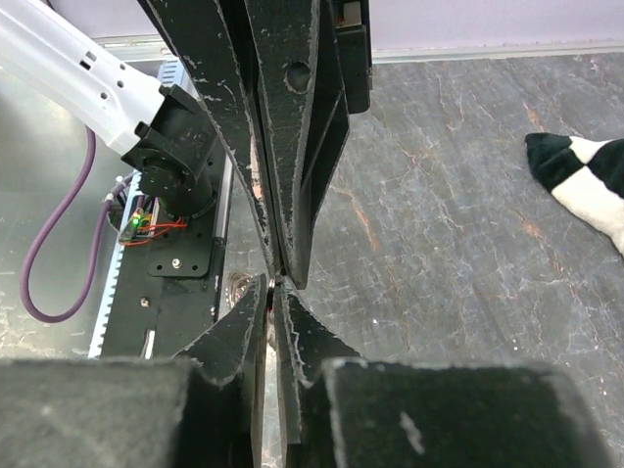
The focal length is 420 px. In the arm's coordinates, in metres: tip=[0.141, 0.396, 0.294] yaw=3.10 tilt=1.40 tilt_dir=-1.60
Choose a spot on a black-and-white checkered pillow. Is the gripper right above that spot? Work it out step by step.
Black-and-white checkered pillow: pixel (618, 180)
Spot straight below the gripper: (296, 400)
Gap right in the picture ≈ 0.319 m
Gap up in the picture ≈ 0.187 m
Picture right, in the arm's axes = (cos(yaw), sin(yaw)) = (cos(3.10), sin(3.10)) = (-0.999, 0.042)
Picture up, in the arm's axes = (-sin(yaw), cos(yaw)) = (-0.042, -0.999)
Move = gap right × picture right + gap up × picture up = 0.319 × (-0.999, 0.042) + 0.187 × (-0.042, -0.999) = (-0.327, -0.173) m
New position = tip + move = (0.141, 0.396) + (-0.327, -0.173) = (-0.186, 0.223) m
Length of the move = √((-0.327)² + (-0.173)²) = 0.370 m
Lined up (within 0.02 m)? 0.370 ≥ 0.02, so no
